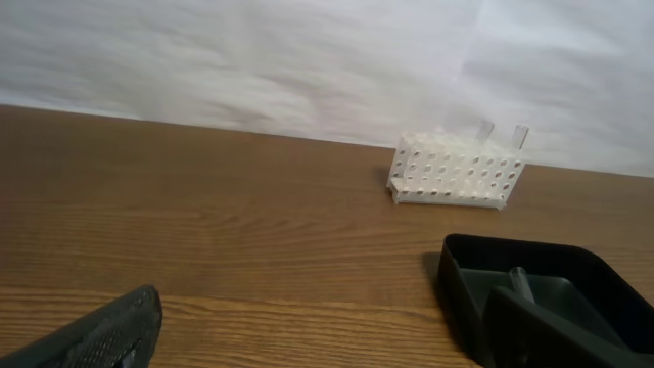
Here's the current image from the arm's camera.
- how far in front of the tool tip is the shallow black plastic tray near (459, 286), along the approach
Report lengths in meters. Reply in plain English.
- Depth-wise, along the approach, the shallow black plastic tray near (459, 286) lies in front of the fingers by 0.171 m.
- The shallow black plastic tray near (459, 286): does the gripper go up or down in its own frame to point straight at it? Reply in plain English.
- In the gripper frame, the vertical direction toward the shallow black plastic tray near (459, 286) is down.
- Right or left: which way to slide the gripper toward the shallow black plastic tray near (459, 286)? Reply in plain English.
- The lateral correction needed for the shallow black plastic tray near (459, 286) is to the right.
